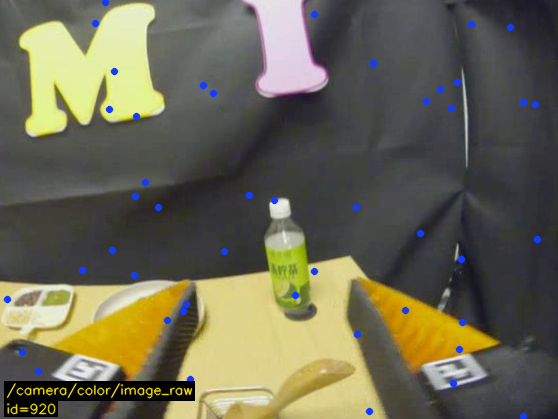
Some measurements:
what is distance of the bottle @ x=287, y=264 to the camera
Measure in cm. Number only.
47.6
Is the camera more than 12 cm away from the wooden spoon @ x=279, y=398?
yep
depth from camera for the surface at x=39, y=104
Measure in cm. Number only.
57.5
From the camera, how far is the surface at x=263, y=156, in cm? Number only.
71.5
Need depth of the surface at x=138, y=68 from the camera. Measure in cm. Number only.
60.7
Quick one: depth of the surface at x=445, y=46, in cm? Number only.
66.3
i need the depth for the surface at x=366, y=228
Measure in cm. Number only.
80.3
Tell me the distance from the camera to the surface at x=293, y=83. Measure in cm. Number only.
66.8
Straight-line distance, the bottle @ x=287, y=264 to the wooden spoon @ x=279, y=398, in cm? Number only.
25.9
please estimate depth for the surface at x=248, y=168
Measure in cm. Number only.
71.8
